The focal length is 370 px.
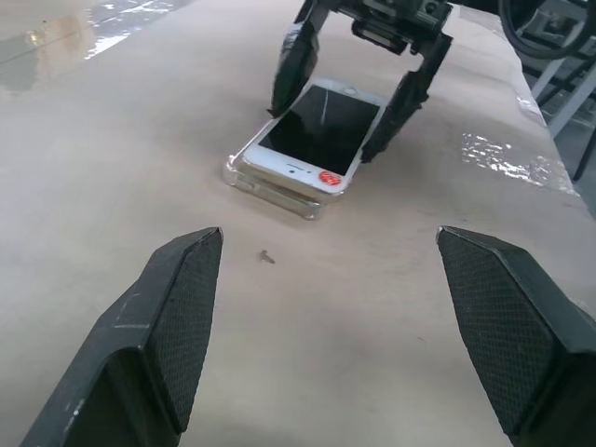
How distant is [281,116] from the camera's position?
22.3cm

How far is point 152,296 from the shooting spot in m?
0.064

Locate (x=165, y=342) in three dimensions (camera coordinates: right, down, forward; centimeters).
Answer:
(-2.3, 2.0, 6.2)

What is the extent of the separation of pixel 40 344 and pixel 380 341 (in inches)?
4.45

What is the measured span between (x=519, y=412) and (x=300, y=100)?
8.39 inches

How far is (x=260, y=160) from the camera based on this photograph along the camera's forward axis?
7.45 inches

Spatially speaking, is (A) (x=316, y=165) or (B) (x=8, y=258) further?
(A) (x=316, y=165)

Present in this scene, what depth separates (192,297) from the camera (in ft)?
0.250

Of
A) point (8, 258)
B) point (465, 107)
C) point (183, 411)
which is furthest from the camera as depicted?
point (465, 107)

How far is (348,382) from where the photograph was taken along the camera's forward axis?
12.3 cm

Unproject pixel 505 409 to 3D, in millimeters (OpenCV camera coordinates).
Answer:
(40, 36, 70)

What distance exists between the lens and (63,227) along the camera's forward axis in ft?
0.471

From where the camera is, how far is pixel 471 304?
0.275 ft

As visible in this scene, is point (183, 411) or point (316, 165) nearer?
point (183, 411)

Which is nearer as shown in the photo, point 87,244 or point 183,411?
point 183,411

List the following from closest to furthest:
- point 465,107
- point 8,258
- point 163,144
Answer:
point 8,258, point 163,144, point 465,107

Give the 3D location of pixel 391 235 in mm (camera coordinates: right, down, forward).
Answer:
(45, 5, 179)

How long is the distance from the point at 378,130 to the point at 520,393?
160mm

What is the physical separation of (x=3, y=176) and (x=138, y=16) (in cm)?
20.8

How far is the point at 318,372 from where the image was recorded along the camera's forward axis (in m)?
0.124

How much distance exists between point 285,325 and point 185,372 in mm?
65

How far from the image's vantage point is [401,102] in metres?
0.196

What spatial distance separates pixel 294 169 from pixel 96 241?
0.097m
